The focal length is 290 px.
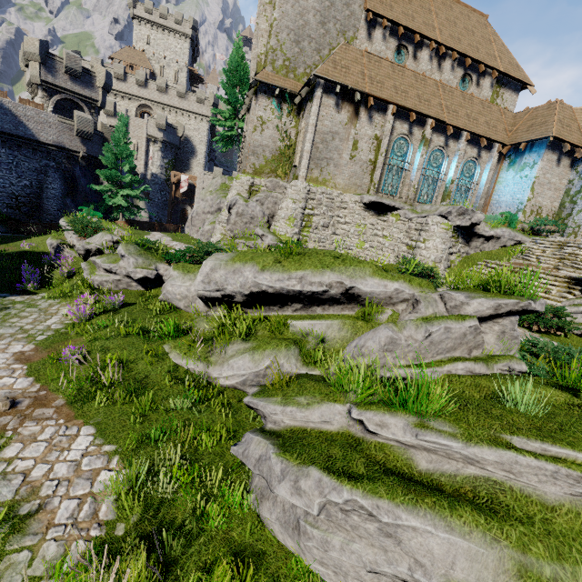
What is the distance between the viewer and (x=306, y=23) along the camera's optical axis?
18703mm

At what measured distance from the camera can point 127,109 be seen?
141ft

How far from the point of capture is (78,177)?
2838 cm

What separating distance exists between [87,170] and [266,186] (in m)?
21.6

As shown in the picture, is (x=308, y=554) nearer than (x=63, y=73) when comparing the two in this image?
Yes

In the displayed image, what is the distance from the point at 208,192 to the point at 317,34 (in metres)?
15.2

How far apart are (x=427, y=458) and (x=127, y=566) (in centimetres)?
420

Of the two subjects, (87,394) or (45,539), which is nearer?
(45,539)

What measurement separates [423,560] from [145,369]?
7.02 meters

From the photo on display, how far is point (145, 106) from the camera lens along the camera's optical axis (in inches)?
1859

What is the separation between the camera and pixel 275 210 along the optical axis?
756 inches

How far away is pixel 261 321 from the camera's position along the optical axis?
29.5 feet

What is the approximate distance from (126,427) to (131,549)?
2343 millimetres

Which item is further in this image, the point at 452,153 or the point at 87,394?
the point at 452,153

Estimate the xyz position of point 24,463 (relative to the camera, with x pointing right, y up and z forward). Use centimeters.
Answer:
(-439, -283, 478)

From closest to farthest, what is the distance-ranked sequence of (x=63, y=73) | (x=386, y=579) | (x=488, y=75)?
(x=386, y=579)
(x=488, y=75)
(x=63, y=73)

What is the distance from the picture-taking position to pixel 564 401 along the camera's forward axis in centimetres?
468

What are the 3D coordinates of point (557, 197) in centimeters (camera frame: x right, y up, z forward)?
(1853, 647, 2020)

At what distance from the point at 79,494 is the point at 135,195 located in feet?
92.2

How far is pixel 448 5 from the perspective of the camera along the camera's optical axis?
75.1 ft

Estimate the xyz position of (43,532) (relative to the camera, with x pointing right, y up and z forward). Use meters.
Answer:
(-3.33, -3.24, 3.91)

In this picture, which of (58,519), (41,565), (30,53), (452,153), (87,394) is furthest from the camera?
(30,53)

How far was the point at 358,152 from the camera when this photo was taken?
61.6ft
